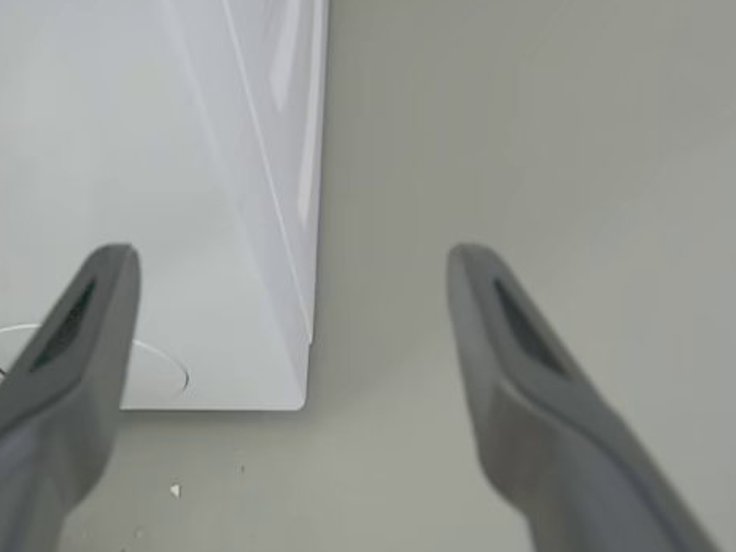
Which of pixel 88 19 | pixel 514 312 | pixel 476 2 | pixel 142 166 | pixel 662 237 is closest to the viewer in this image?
pixel 514 312

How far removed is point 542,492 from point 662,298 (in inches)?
18.34

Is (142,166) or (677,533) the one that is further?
(142,166)

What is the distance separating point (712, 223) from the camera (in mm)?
546

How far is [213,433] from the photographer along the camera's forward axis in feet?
1.580

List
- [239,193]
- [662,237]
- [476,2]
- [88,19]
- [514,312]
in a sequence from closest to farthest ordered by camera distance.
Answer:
[514,312] < [88,19] < [239,193] < [662,237] < [476,2]

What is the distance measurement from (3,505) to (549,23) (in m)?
0.659

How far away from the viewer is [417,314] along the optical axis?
521mm

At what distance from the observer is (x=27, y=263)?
0.315 meters

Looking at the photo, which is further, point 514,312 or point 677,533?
point 514,312

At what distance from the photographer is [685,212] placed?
0.552 metres

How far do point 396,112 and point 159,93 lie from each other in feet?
1.313

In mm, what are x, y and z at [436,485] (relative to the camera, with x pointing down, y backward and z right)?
(118, -460, 37)

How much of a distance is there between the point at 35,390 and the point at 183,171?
19.4 cm

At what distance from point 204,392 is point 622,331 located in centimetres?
26.1

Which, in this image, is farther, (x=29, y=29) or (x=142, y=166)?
(x=142, y=166)

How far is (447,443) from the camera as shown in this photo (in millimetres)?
473

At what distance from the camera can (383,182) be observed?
1.906 ft

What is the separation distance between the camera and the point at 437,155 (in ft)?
1.940

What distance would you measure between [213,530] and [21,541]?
403mm

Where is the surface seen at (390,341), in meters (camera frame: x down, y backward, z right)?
(0.041, -0.511, 0.013)

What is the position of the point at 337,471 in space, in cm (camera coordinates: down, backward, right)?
(11.4, -46.7, -1.9)

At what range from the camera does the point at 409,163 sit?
58.9cm
